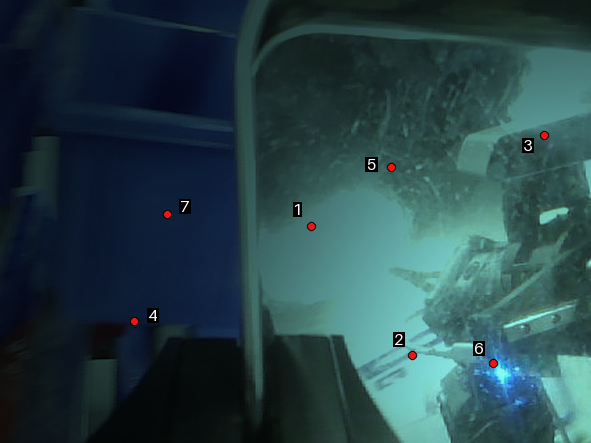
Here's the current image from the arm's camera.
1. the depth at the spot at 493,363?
0.18m.
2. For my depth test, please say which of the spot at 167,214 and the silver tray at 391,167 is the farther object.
The spot at 167,214.
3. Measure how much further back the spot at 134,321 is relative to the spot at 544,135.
0.31m.
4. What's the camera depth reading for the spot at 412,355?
0.18m.
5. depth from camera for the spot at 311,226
0.17m.
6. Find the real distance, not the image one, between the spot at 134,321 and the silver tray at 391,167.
0.37m.
